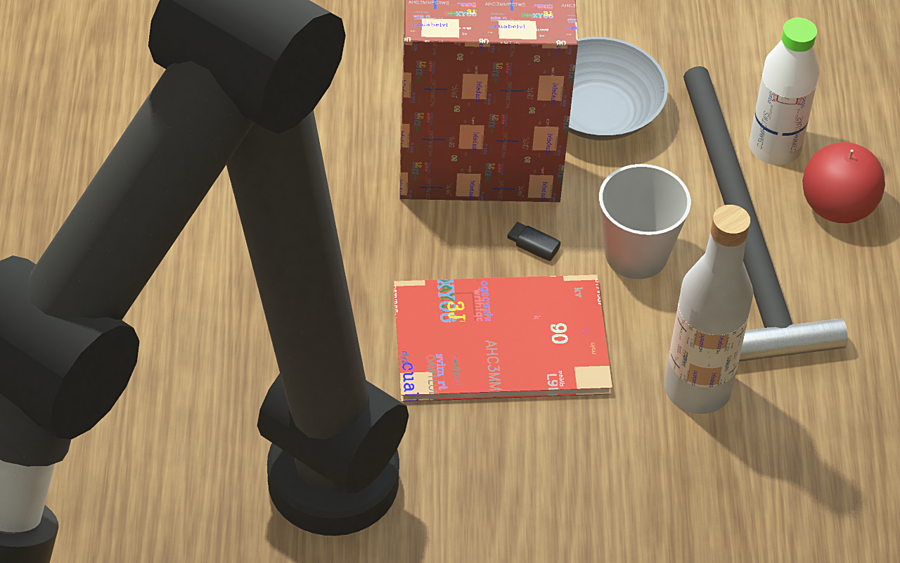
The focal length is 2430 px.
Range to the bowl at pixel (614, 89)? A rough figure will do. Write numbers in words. Two hundred thirty-five centimetres
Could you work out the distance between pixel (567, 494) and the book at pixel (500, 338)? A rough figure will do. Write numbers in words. Seventeen centimetres
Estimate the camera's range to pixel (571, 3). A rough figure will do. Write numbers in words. Two hundred twelve centimetres
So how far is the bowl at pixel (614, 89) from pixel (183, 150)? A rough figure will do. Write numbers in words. Ninety centimetres
